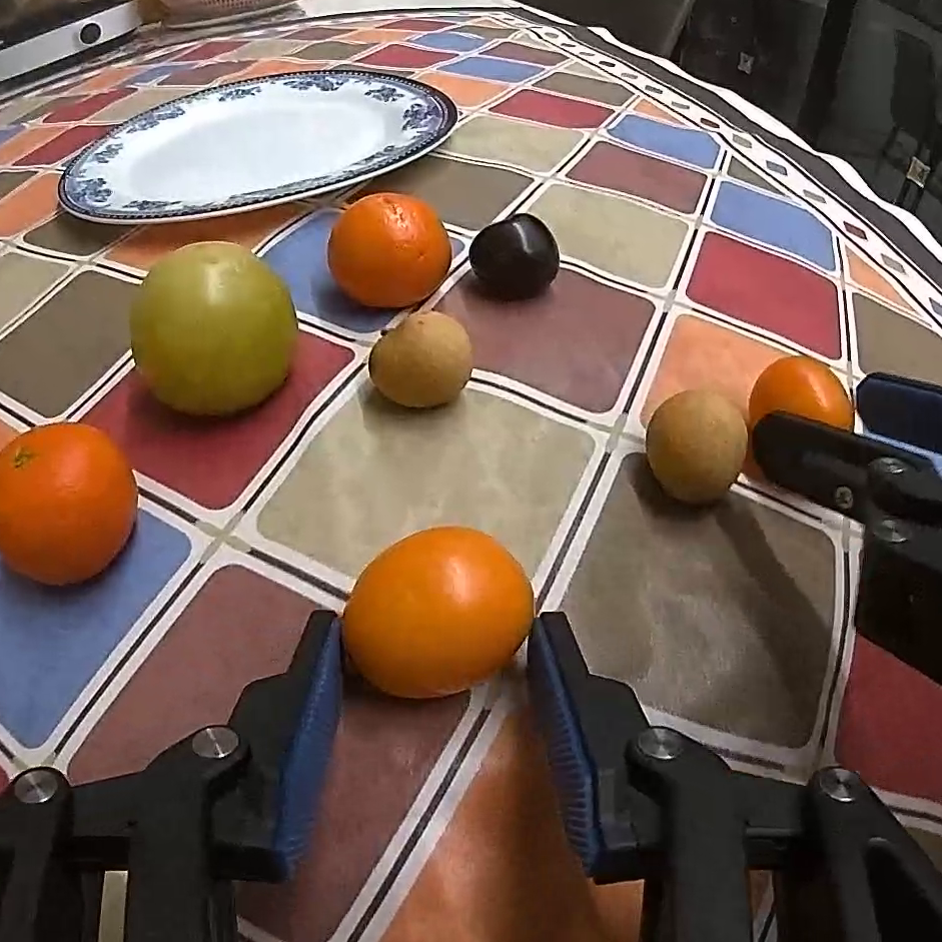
If the robot picked up the green apple, which way would it have to carry it in the image to reach the orange at x=439, y=610, down or up?
A: up
B: down
B
Would the orange at x=439, y=610 be too wide to fit between fingers spread 5.2 centimetres apart?
A: No
B: Yes
A
hey, in this photo is the orange at x=439, y=610 on the left or right side of the blue-rimmed white plate at x=254, y=144?
A: left
B: right
B
Which direction on screen, down or up, brings the orange at x=439, y=610 to the blue-rimmed white plate at x=254, y=144?
A: up
B: down
A
If the orange at x=439, y=610 were picked up and set down at the green apple, which way would it have moved across the image: left or right?
A: right
B: left
B
Does the orange at x=439, y=610 have to move farther from or closer to the camera to get to the blue-rimmed white plate at x=254, y=144?
A: farther
B: closer
A
